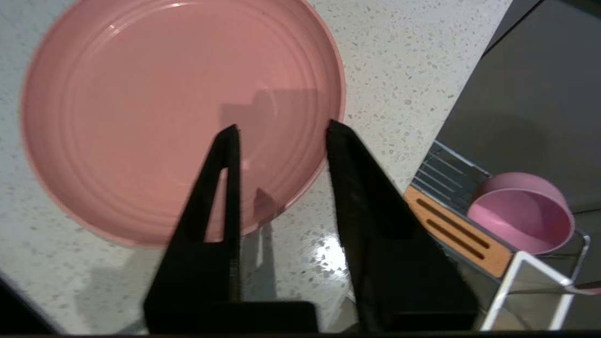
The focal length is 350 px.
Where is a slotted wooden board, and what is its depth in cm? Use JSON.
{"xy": [446, 225], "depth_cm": 47.0}
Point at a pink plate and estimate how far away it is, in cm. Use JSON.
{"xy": [190, 51], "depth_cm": 24.8}
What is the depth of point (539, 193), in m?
0.437
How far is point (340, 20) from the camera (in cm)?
25.7
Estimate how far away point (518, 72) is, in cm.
46.0
